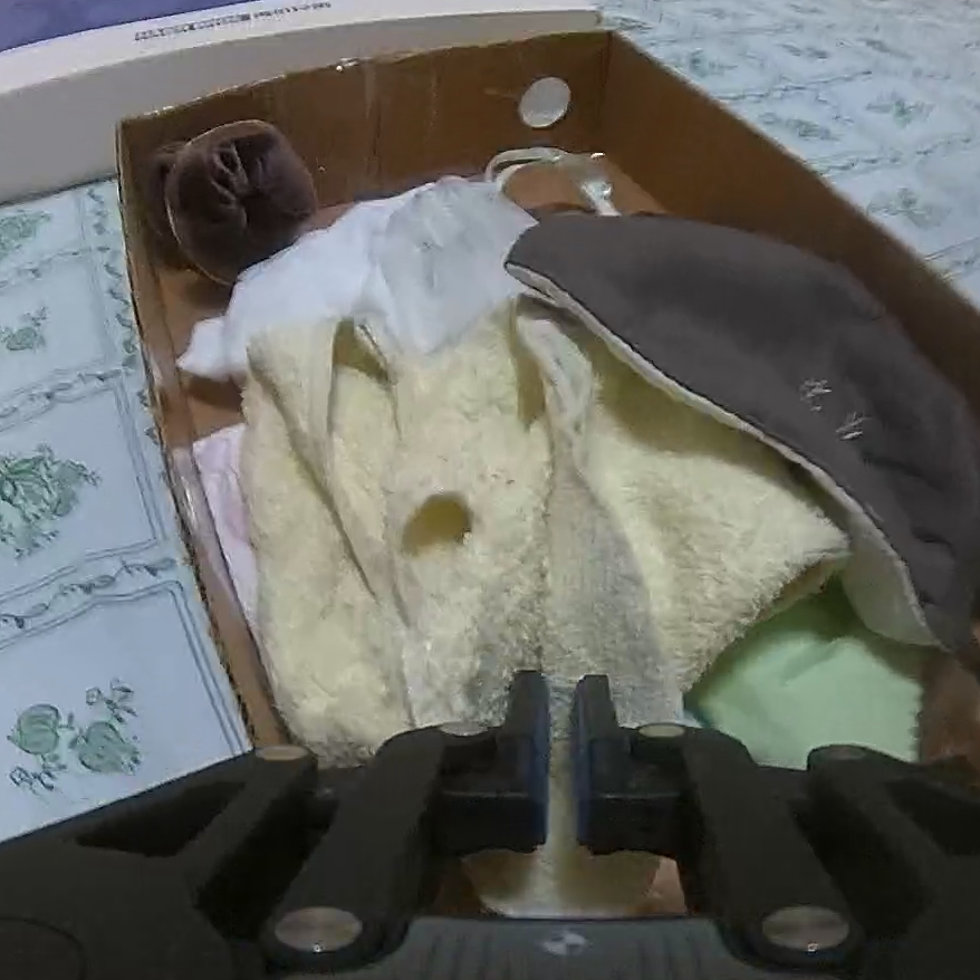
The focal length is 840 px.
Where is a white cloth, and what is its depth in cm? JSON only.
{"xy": [415, 266], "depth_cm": 23.9}
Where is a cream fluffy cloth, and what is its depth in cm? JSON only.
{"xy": [502, 502], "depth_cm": 15.7}
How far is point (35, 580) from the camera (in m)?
0.201
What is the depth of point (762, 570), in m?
0.165
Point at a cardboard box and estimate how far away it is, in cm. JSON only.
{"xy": [80, 44], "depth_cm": 31.3}
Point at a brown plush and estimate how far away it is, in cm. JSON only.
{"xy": [236, 195], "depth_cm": 25.9}
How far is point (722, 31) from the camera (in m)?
0.514
